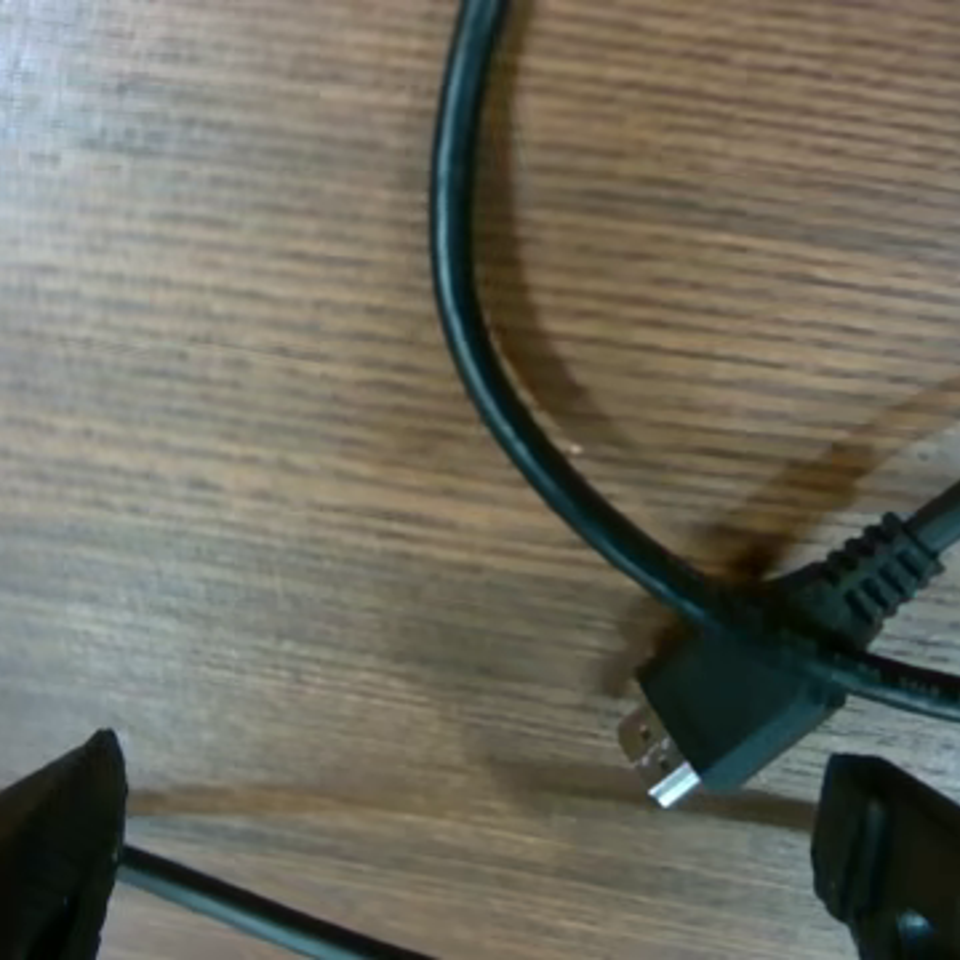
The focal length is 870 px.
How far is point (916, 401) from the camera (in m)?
0.114
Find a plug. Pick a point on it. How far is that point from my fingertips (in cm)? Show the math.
Where the fingertips would meet: at (480, 795), depth ≈ 9.5 cm
Plug: at (724, 710), depth ≈ 11.7 cm
Forward = object depth − fingertip depth = 11.7 − 9.5 = 2.2 cm
Right of the fingertips ≈ 3.3 cm
Down from the fingertips ≈ -0.3 cm
Total distance = √(forward² + right² + down²) = √(2.2² + 3.3² + (-0.3)²) = 4.0 cm
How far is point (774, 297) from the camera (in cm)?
11.1
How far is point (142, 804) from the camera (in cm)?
15.1
